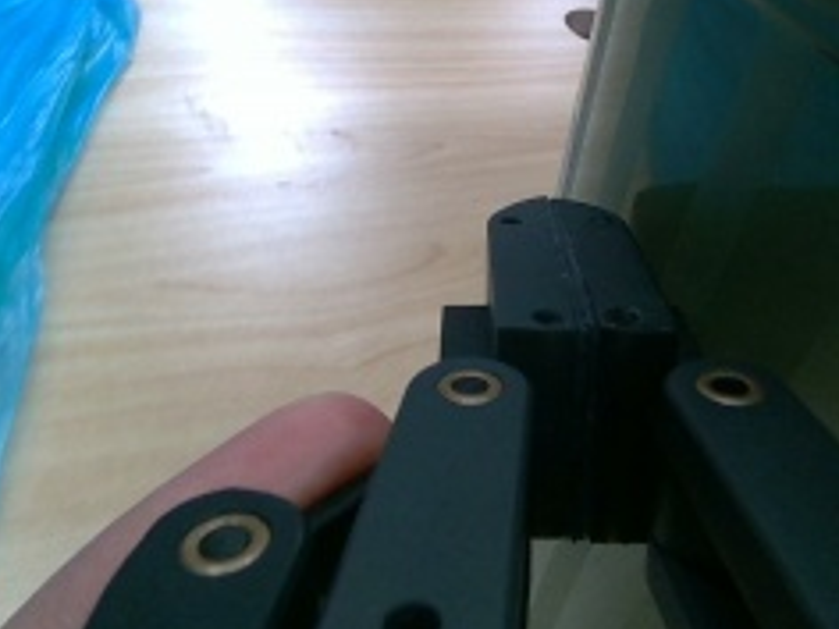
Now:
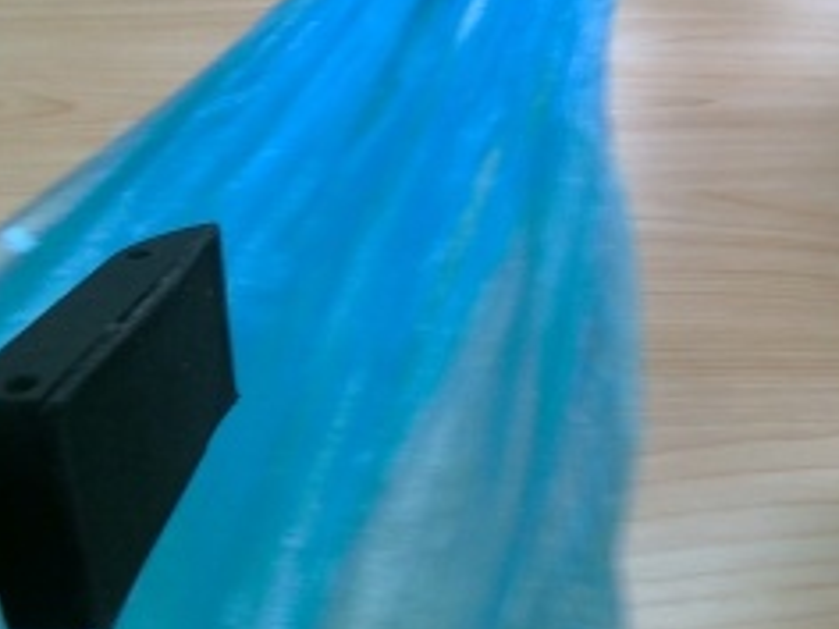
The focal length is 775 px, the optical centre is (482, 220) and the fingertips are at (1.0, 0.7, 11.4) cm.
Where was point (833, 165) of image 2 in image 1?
[335, 228]
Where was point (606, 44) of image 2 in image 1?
[83, 113]
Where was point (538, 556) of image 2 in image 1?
out of view
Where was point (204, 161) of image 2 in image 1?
out of view
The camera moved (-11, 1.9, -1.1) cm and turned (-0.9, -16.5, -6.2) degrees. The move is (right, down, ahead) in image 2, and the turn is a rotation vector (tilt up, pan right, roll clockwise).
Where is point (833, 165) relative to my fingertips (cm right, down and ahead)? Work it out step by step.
Match in image 1: (335, 228)
Lens distortion: small
Corrected for the turn = (335, 228) rotated by (0.9, 16.5, 6.2) degrees = (560, 212)
Parallax in x = 560 − 833 = -273 px
Pixels from centre = 560 − 482 = 78 px
Depth = (focal length × move right − pixels from centre × move ahead) / parallax = (775 × (-11) − 78 × (-1.1)) / (-273) = (-8525 − (-85.8)) / (-273) = -8439.2 / (-273) = 30.9 cm
Right of the camera = (x − centre x) × depth / focal length = (833 − 482) × 30.9 / 775 = 14.0 cm
Down from the camera = (y − centre y) × depth / focal length = (165 − 220) × 30.9 / 775 = -2.2 cm
Offset = (right, down, depth) − fingertips = (14.0, -2.2, 30.9) − (1.0, 0.7, 11.4) = (13.0, -2.9, 19.5) cm
Between the fingers? no
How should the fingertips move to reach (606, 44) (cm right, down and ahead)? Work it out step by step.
Match in image 1: (83, 113)
Lens distortion: small
Corrected for the turn = (83, 113) rotated by (0.9, 16.5, 6.2) degrees = (347, 84)
Parallax in x = 347 − 606 = -259 px
Pixels from centre = 347 − 482 = -135 px
Depth = (focal length × move right − pixels from centre × move ahead) / parallax = (775 × (-11) − (-135) × (-1.1)) / (-259) = (-8525 − 148.5) / (-259) = -8673.5 / (-259) = 33.5 cm
Right of the camera = (x − centre x) × depth / focal length = (606 − 482) × 33.5 / 775 = 5.4 cm
Down from the camera = (y − centre y) × depth / focal length = (44 − 220) × 33.5 / 775 = -7.6 cm
Offset = (right, down, depth) − fingertips = (5.4, -7.6, 33.5) − (1.0, 0.7, 11.4) = (4.4, -8.3, 22.1) cm
Between the fingers? no
